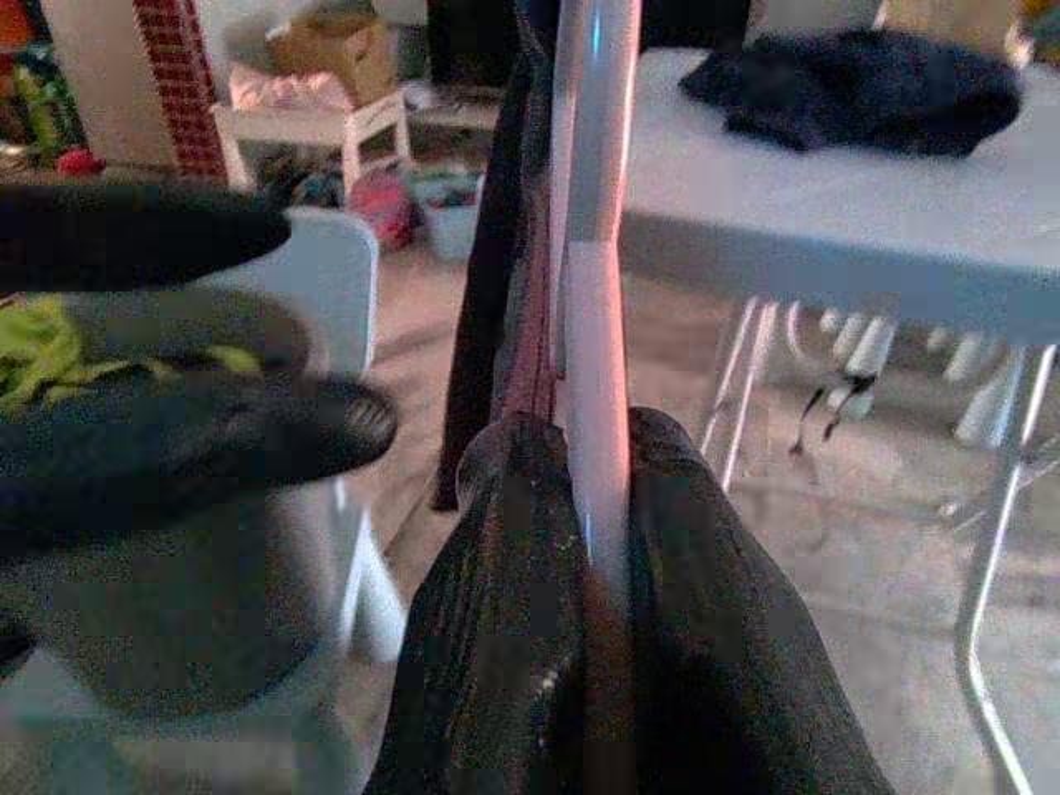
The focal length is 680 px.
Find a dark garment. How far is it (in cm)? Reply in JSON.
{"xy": [885, 90], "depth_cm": 47.3}
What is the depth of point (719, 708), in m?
0.055
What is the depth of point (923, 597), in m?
1.035
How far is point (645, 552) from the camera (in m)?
0.066
